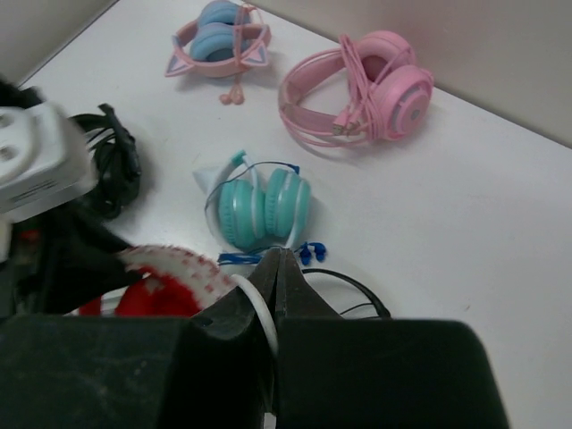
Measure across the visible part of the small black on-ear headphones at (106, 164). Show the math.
Real size: about 16.2 cm
Edge pixels: (102, 104), (111, 218)
Size in the image = sqrt((111 - 102)^2 + (218 - 104)^2) = 114 px
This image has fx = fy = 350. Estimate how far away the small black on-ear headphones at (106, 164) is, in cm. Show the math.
Depth = focal length * real size / size in the image = 350 * 16.2 / 114 = 49.7 cm
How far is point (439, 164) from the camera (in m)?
0.520
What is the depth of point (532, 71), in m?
0.459
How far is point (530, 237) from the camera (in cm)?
47.2
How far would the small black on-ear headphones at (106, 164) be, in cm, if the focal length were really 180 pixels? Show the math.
Depth = focal length * real size / size in the image = 180 * 16.2 / 114 = 25.6 cm
